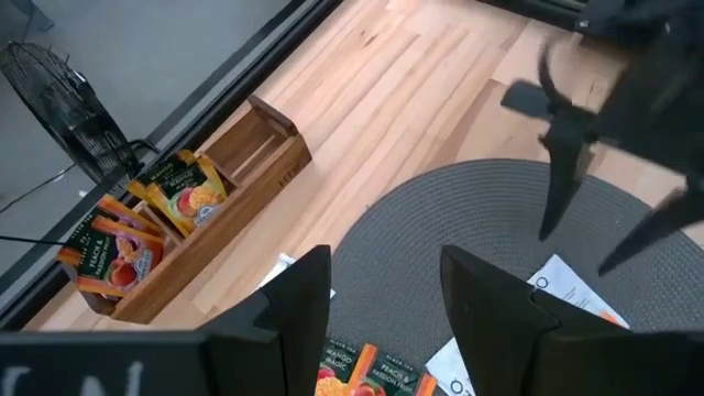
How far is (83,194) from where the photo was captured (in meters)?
1.451

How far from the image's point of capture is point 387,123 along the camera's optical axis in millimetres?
414

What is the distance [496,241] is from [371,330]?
14.3cm

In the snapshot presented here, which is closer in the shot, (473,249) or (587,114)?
(587,114)

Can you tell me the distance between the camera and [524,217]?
1.122 feet

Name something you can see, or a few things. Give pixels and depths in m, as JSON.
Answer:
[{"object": "wooden tray", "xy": [220, 209], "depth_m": 0.339}]

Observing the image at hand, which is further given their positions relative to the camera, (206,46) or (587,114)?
(206,46)

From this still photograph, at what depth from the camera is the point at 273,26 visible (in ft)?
5.810

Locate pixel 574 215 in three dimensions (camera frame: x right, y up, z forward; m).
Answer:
(0.209, -0.013, 0.336)

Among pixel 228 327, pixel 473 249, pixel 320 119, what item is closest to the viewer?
pixel 228 327

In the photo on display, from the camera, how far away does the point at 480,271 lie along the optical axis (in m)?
0.083

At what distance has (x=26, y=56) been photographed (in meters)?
1.033

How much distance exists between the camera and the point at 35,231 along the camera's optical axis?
1.405m

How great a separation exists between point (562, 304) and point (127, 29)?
2.424 meters

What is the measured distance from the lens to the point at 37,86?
109.3cm

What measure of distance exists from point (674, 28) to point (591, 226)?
187mm

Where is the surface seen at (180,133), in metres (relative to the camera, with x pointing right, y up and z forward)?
(-0.207, 0.081, 0.423)

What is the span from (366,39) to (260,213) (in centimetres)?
27.6
